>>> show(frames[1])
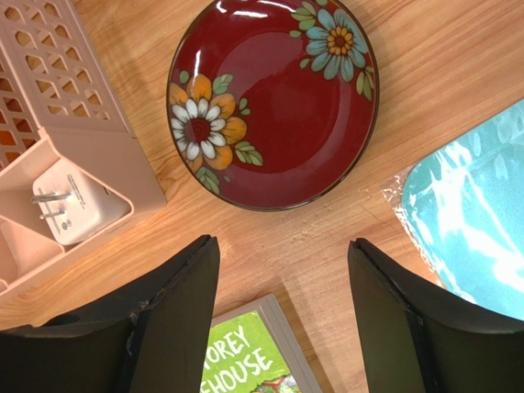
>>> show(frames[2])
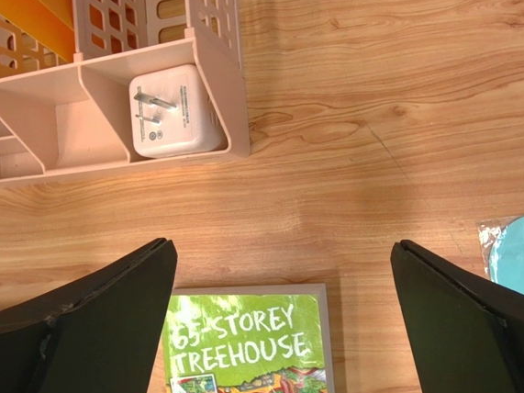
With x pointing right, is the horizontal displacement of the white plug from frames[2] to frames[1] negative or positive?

negative

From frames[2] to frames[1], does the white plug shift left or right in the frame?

left

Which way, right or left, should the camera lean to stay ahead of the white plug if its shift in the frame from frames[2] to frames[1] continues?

left

